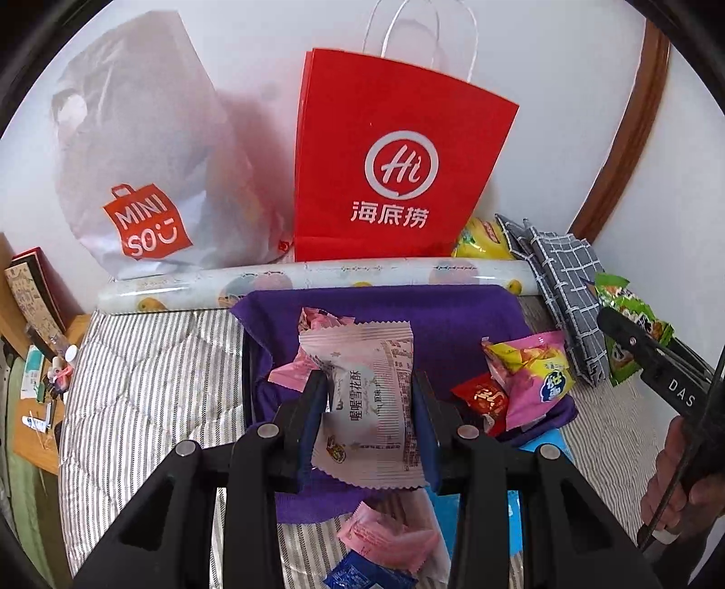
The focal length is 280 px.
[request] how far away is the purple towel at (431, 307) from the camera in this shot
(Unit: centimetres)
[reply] 33.9 cm
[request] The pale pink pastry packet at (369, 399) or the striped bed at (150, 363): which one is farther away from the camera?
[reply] the striped bed
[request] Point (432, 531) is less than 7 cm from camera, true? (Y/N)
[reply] N
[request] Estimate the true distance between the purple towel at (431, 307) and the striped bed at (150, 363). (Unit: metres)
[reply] 0.334 m
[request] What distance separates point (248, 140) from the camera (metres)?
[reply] 0.300 m
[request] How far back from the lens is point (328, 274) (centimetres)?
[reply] 29.9 cm
